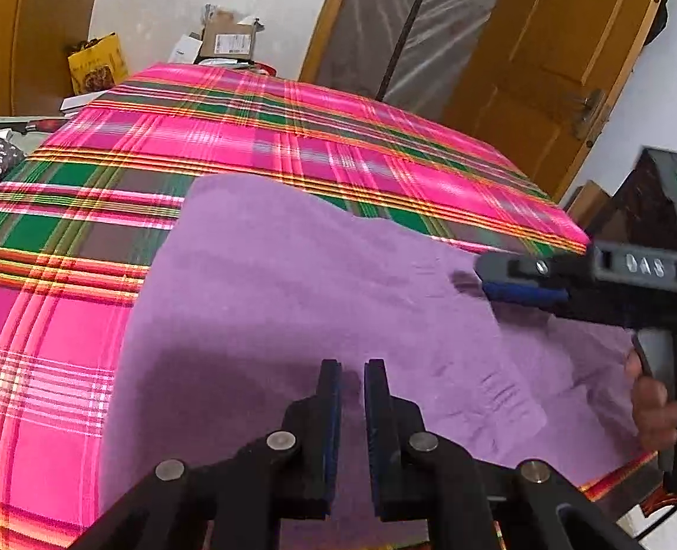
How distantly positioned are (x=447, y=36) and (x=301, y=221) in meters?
1.849

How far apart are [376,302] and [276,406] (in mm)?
74

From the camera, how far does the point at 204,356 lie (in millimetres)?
135

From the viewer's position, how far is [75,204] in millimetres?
204

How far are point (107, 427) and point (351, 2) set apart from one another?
179.8 centimetres

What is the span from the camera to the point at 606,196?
984 millimetres

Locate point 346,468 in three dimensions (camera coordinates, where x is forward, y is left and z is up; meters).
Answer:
(0.116, -0.002, -0.069)

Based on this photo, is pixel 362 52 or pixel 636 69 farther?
pixel 362 52

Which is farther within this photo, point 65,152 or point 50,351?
point 65,152

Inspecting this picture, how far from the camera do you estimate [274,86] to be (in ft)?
1.831

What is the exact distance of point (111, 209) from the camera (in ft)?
0.694

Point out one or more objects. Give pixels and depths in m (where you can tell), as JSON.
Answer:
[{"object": "plaid bed", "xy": [36, 333]}, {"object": "purple garment", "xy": [312, 285], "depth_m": 0.176}]

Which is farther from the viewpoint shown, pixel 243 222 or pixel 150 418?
pixel 243 222

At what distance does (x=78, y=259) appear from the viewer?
0.567 ft

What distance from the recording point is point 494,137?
1317mm

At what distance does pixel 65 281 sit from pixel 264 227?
0.396 feet

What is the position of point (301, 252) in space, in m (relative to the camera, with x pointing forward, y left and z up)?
(0.191, 0.020, 0.012)

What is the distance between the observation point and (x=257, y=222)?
196 millimetres
